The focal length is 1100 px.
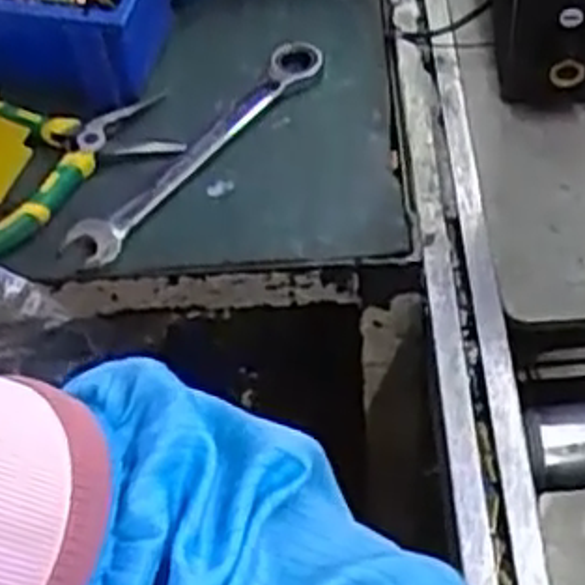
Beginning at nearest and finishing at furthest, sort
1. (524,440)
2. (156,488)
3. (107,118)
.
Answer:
(156,488) < (524,440) < (107,118)

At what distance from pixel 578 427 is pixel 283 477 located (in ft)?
0.98

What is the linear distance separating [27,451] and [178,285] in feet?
1.03

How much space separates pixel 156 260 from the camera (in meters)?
0.61

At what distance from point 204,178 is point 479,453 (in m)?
0.23

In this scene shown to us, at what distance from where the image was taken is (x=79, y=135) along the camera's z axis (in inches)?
25.98

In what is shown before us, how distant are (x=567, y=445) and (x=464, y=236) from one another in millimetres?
141

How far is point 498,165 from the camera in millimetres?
673

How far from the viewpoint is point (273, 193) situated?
2.101 ft

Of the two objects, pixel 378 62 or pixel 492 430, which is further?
pixel 378 62

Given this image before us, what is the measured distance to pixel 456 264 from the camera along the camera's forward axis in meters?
0.63

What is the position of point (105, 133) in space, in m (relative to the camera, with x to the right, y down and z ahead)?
(-0.112, -0.095, 0.665)

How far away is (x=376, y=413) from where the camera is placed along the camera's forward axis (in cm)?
70.4

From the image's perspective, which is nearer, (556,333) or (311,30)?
(556,333)

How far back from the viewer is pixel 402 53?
732 millimetres

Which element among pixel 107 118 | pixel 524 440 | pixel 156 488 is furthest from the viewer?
pixel 107 118

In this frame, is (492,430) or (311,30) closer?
(492,430)

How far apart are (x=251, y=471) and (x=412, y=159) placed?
395mm

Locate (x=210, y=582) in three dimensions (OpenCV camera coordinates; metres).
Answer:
(-0.021, 0.074, 0.286)

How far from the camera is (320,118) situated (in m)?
0.68

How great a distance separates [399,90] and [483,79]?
2.31 inches

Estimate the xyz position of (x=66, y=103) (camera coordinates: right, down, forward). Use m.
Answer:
(-0.139, -0.117, 0.685)

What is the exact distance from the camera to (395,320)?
637 millimetres
